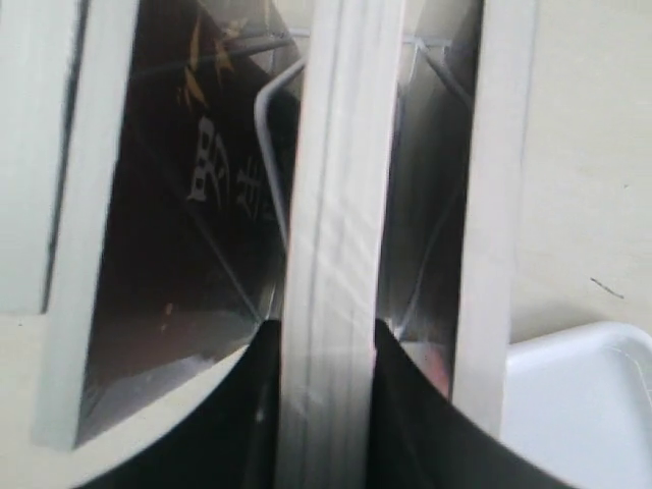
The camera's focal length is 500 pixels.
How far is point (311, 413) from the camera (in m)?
0.082
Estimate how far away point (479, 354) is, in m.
0.097
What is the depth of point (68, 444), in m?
0.111
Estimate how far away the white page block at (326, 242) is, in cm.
8.8
